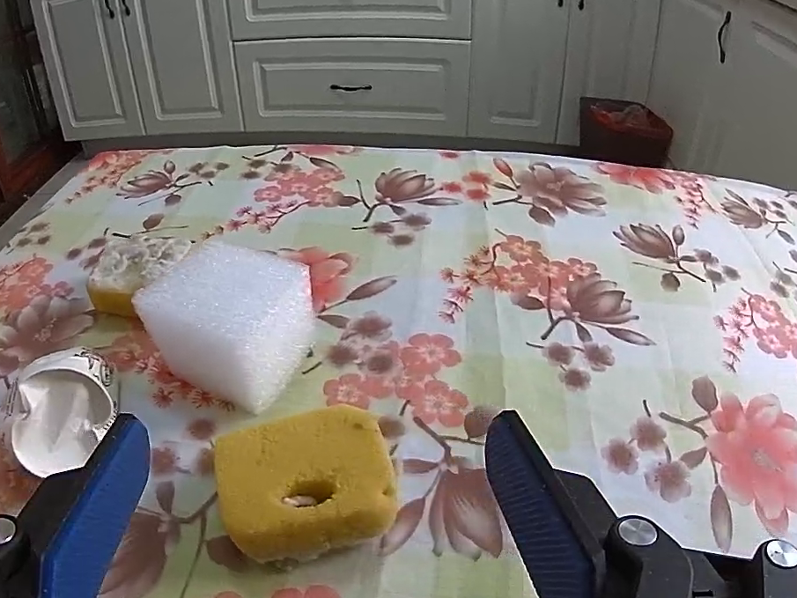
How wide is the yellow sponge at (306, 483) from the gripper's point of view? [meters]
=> 0.065
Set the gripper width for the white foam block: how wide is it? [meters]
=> 0.082
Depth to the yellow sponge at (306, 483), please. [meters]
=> 0.191
